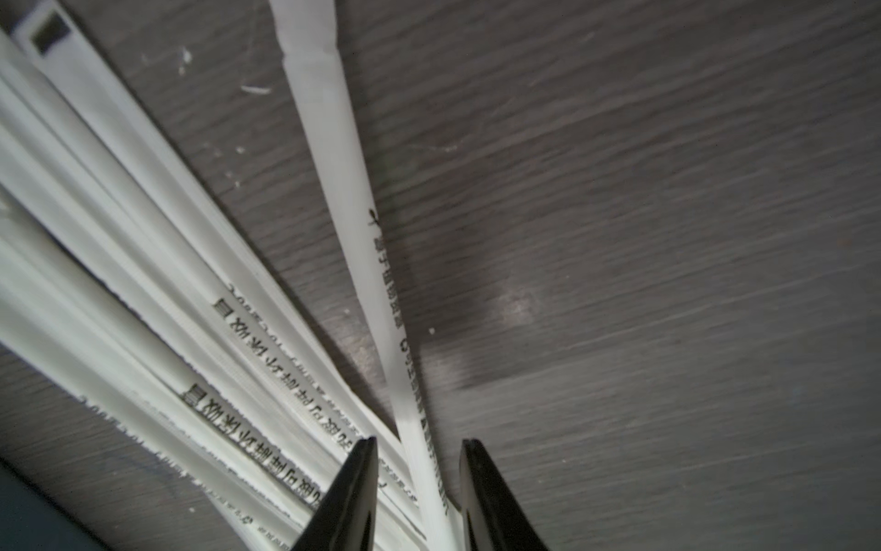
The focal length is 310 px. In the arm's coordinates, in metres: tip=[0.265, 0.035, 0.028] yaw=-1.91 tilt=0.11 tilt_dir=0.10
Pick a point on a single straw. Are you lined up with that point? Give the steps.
Single straw: pixel (354, 191)
Going straight down, the gripper lands at: (432, 405)
Offset right in the picture ≈ -0.022 m
Offset up in the picture ≈ 0.072 m
Picture right, in the arm's axes = (cos(yaw), sin(yaw)) = (cos(-1.91), sin(-1.91)) = (-0.333, -0.943)
Picture up, in the arm's axes = (-sin(yaw), cos(yaw)) = (0.943, -0.333)
Move = offset right × picture right + offset up × picture up = -0.022 × (-0.333, -0.943) + 0.072 × (0.943, -0.333) = (0.075, -0.003) m
Target = tip + move = (0.265, 0.035) + (0.075, -0.003) = (0.340, 0.032) m
Length of the move = √(0.075² + (-0.003)²) = 0.075 m
Lined up (within 0.02 m)? 0.075 ≥ 0.02, so no
